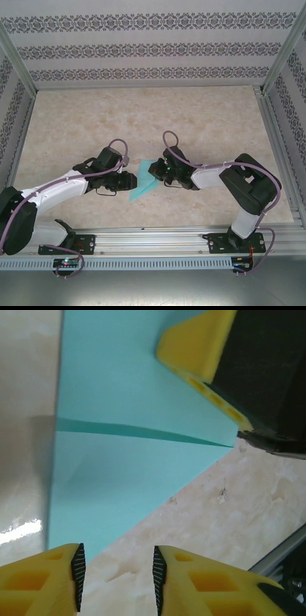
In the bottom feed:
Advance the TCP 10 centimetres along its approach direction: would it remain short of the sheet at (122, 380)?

no

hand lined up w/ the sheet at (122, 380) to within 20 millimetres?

no

